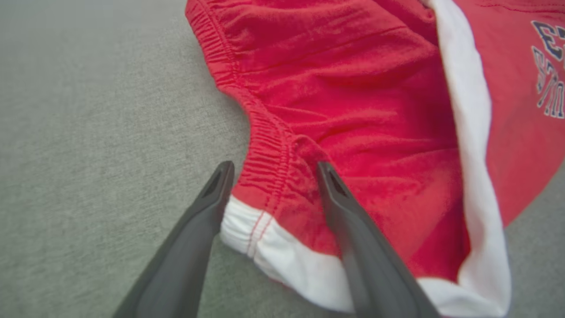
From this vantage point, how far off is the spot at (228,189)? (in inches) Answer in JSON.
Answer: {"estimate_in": 3.5}
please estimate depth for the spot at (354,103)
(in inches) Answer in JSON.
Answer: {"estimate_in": 5.3}
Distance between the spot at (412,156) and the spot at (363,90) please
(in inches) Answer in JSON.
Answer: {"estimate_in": 1.9}
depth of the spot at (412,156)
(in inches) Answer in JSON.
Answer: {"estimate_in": 4.8}
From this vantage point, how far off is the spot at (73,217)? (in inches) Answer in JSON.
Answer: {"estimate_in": 4.2}
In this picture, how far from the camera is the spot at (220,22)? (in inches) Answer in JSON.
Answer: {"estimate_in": 5.8}
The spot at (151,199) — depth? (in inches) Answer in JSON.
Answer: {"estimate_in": 4.4}
